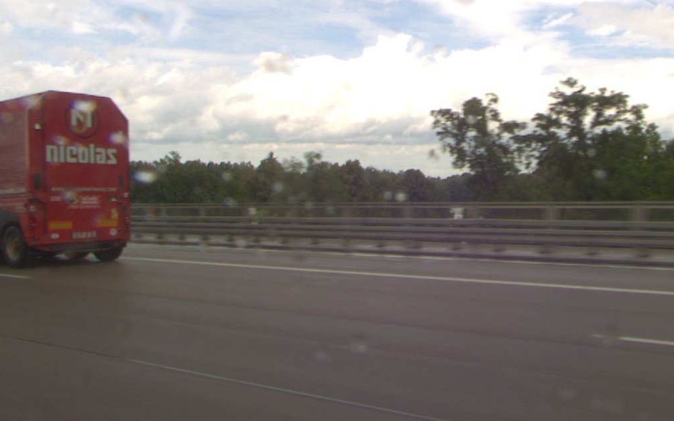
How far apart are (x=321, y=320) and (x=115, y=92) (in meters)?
10.5

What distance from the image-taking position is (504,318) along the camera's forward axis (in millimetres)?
8046

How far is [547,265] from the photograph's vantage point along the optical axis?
47.7 ft

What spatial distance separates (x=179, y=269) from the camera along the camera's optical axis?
14.8 m

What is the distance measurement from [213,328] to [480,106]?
1609 inches

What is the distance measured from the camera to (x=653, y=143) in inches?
2761

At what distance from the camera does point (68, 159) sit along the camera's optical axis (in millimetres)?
15701

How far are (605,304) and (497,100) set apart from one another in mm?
37720

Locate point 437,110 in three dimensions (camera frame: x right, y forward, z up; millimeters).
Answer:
(6838, 43569, 6465)

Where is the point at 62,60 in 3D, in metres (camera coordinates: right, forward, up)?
(-6.10, 15.82, 3.28)

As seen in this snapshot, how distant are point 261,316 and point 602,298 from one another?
5038mm

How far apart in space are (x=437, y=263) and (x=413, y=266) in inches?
33.5

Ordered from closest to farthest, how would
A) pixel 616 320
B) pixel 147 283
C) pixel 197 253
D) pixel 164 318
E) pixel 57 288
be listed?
pixel 616 320 < pixel 164 318 < pixel 57 288 < pixel 147 283 < pixel 197 253

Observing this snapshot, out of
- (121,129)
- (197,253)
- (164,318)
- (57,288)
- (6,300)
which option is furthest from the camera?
(197,253)

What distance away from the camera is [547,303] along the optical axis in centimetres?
918

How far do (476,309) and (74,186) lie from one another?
1055 centimetres

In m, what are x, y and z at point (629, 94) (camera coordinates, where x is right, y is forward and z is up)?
(21.02, 44.30, 7.98)

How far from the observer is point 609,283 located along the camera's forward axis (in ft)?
36.8

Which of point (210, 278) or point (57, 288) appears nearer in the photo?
point (57, 288)

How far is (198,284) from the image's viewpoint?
39.9 feet

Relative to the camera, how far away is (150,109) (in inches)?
682

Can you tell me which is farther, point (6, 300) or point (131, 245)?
point (131, 245)

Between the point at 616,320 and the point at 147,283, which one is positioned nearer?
the point at 616,320
